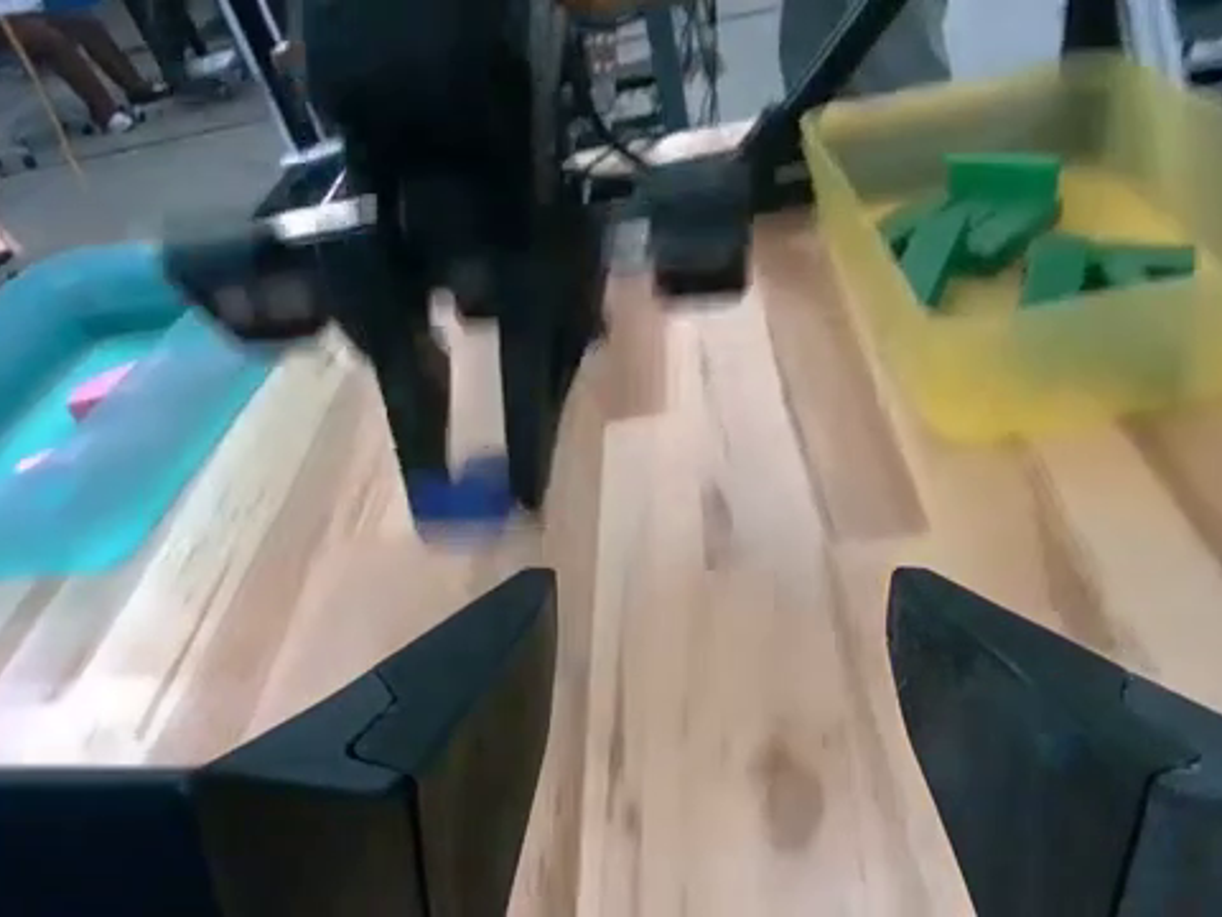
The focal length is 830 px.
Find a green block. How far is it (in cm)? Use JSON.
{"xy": [989, 177], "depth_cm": 48.0}
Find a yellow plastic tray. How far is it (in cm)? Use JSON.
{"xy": [1187, 169], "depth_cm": 41.9}
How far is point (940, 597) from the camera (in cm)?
9.5
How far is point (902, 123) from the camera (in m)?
0.517
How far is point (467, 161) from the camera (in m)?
0.239
